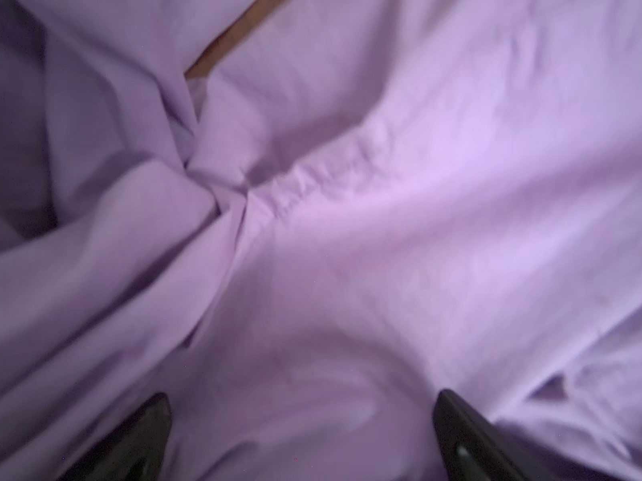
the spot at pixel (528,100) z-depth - 9.7 centimetres
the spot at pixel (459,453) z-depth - 8.3 centimetres
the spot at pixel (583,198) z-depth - 10.1 centimetres
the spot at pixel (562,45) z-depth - 9.4 centimetres
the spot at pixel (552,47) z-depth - 9.4 centimetres
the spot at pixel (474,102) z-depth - 9.6 centimetres
